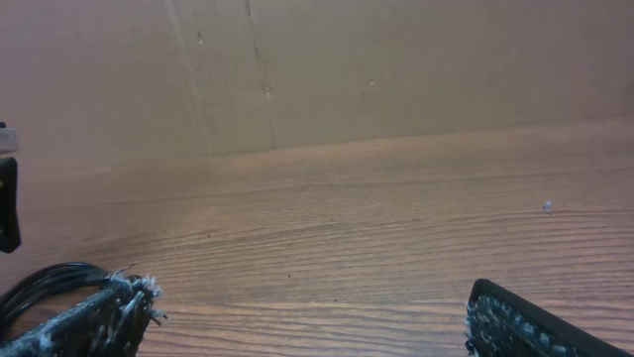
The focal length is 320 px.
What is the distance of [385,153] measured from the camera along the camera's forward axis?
550mm

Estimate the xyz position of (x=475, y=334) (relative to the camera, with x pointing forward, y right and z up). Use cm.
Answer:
(9.2, 4.6, -4.6)

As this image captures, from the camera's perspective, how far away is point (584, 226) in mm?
331

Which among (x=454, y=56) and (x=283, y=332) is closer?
(x=283, y=332)

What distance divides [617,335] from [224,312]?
0.317 meters

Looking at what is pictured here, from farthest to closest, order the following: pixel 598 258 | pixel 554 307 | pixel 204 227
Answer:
pixel 204 227
pixel 598 258
pixel 554 307

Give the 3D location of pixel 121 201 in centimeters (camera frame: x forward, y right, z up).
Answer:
(54.4, -32.8, -4.3)

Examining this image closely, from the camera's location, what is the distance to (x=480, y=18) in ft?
1.637

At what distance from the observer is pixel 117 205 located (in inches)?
21.08

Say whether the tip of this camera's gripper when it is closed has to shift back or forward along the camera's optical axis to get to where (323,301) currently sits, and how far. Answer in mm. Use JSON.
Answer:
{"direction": "forward", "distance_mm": 207}

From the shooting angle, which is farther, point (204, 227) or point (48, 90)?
point (48, 90)

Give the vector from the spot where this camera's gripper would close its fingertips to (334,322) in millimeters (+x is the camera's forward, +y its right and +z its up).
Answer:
(185, 17, -93)

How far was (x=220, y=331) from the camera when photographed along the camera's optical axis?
29.0 cm

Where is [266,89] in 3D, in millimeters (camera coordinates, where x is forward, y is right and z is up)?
(591, -87, 159)

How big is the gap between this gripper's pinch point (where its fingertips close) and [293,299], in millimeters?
230

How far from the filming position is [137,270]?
1.258ft

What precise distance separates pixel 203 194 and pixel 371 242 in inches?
11.67

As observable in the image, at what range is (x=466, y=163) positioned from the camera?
0.478 meters

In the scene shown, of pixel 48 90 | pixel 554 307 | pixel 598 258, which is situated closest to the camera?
pixel 554 307

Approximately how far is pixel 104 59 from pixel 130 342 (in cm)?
67.3

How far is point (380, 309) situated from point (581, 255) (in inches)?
7.80

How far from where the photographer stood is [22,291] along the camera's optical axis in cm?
37.3

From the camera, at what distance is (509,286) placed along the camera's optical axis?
28.4 centimetres

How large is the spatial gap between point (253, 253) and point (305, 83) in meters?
0.331

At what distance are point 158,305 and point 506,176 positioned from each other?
0.453 metres

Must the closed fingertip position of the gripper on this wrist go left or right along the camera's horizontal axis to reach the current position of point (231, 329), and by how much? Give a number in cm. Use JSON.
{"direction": "left", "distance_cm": 7.5}

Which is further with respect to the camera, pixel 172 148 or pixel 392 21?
pixel 172 148
